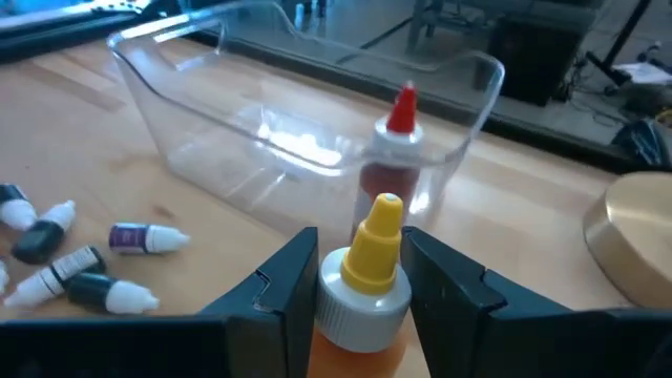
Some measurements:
Am I right that the spot at pixel [419, 40] is closer to the camera than the spot at pixel [517, 48], or not? (Y/N) N
Am I right that the spot at pixel [545, 169] is closer to the camera than the spot at pixel [627, 54], or not? (Y/N) Y
Am I right that the spot at pixel [22, 175] is closer to the camera than the spot at pixel [599, 155], or not? (Y/N) Y
Is the spot at pixel [431, 137] at less than 90 centimeters from the camera? (Y/N) Y
Estimate the real-world distance between the spot at pixel [627, 54] and the spot at pixel [599, 155]. Measure in centimetres. A rough figure will do. roughly 326 centimeters
How far is the spot at pixel [431, 137] to the spot at pixel [517, 48] in centimetres? A rough figure will do. My estimate is 252 centimeters.
How far off is the spot at pixel [545, 169] from the spot at pixel [419, 40] in centimetres? A rough figure will do. roughly 300 centimeters
